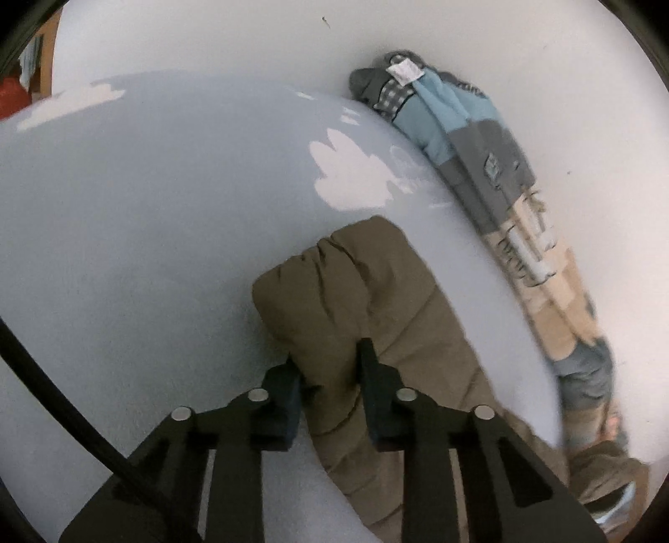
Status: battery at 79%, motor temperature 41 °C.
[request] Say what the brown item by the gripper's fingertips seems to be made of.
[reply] It seems to be made of soft, padded fabric.
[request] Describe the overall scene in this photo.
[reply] A black two-fingered gripper is positioned at a brown, puffy piece of fabric lying on a pale blue surface with white cloud-like patterns. A folded or bunched cloth in blue, grey and tan lies farther back beside a plain whitish wall. A dark cable or strap crosses the lower left, and something red is partly visible at the upper left edge.
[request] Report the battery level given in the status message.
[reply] The battery level is 79%.
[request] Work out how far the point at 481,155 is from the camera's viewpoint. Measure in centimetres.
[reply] approximately 30.4 cm
